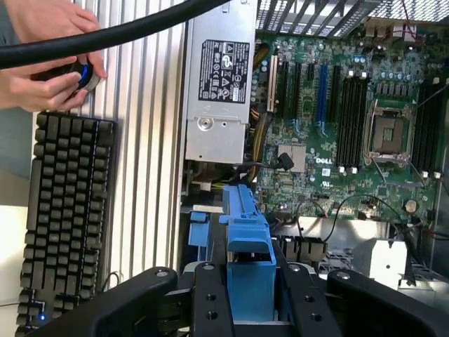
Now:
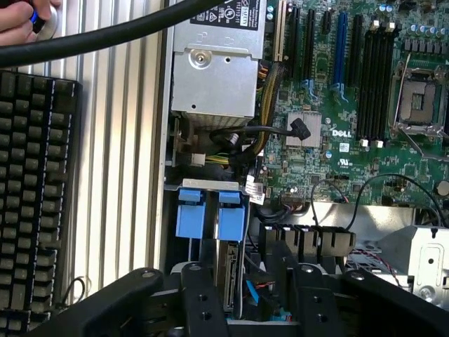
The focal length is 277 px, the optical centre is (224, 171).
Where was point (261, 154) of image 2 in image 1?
[254, 180]
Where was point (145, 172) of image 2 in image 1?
[166, 190]
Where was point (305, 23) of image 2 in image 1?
[293, 72]
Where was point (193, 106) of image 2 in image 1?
[200, 156]
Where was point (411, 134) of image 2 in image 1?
[381, 162]
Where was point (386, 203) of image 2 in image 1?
[361, 218]
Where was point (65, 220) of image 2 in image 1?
[105, 228]
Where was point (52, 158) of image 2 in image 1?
[96, 180]
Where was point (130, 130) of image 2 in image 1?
[154, 158]
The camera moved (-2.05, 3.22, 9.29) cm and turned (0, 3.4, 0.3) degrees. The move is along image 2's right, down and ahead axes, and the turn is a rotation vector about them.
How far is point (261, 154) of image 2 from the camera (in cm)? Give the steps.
In image 1: (254, 180)
Lens distortion: small
Without the rotation = (254, 180) rotated by (0, -3.4, -0.3) degrees = (238, 180)
Parallax in y = 180 - 154 = 26 px
Pixels from centre = 180 - 171 = 9 px
Depth = (focal length * move down - pixels from centre * move ahead) / parallax = (277 * 3.22 - 9 * 9.29) / 26 = (891.94 - 83.61) / 26 = 808.33 / 26 = 31.1 cm
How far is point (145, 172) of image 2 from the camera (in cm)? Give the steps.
In image 1: (166, 190)
Lens distortion: small
Without the rotation = (166, 190) rotated by (0, -3.4, -0.3) degrees = (149, 191)
Parallax in y = 191 - 172 = 19 px
Pixels from centre = 191 - 171 = 20 px
Depth = (focal length * move down - pixels from centre * move ahead) / parallax = (277 * 3.22 - 20 * 9.29) / 19 = (891.94 - 185.8) / 19 = 706.14 / 19 = 37.2 cm
